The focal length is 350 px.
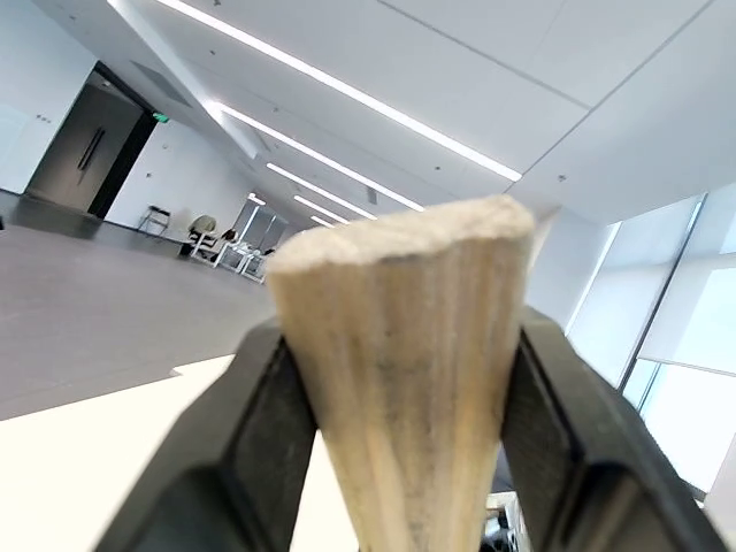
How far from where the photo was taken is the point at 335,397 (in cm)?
7.3

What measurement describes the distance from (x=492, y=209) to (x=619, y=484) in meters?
0.047

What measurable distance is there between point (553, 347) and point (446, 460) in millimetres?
35

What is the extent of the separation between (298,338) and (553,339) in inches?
1.94

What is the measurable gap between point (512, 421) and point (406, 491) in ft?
0.099

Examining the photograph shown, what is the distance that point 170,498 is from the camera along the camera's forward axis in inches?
1.87

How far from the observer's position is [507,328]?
66 mm

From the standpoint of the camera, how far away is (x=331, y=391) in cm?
7.2

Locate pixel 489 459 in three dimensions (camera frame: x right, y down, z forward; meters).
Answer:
(0.025, 0.039, 0.082)

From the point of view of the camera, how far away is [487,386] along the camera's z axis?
71 mm

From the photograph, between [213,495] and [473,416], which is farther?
[473,416]

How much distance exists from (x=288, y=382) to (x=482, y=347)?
0.125 feet

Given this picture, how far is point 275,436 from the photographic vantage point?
0.063 meters

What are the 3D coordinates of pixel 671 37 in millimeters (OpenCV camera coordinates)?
(1316, -1180, 1558)

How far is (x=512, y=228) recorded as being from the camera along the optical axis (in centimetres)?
6.0

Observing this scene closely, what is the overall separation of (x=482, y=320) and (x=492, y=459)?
40mm

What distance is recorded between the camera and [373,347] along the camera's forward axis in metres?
0.065

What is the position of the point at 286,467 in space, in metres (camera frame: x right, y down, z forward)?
(-0.019, 0.033, 0.067)

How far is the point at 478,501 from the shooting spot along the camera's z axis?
0.288 feet
